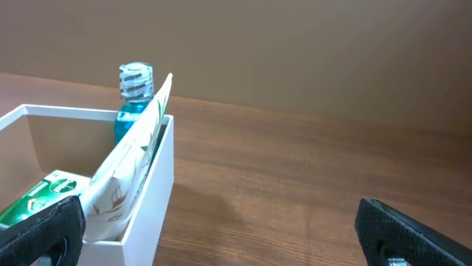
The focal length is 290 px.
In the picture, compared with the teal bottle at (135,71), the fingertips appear lower.
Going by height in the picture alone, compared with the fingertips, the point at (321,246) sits lower.
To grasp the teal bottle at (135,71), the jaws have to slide left.
